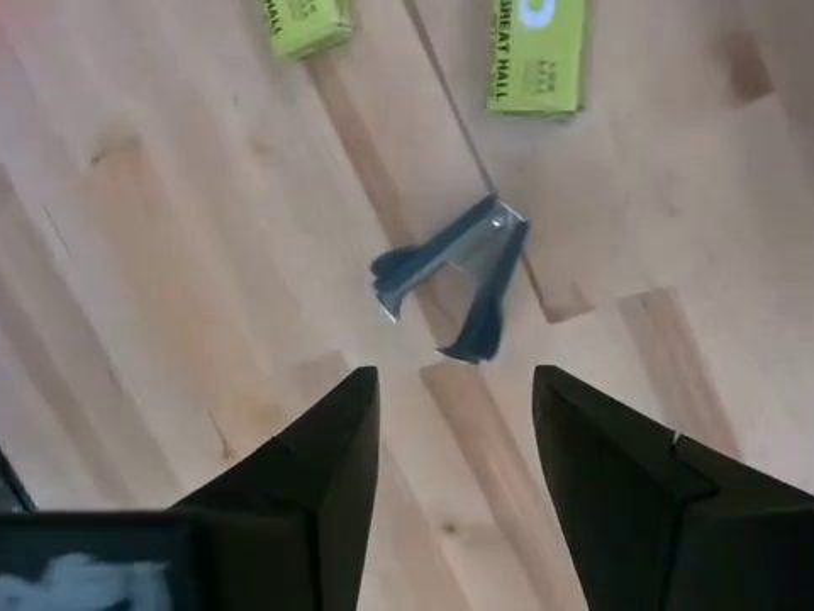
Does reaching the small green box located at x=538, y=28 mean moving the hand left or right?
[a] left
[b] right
b

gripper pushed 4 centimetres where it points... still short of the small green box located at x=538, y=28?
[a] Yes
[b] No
a

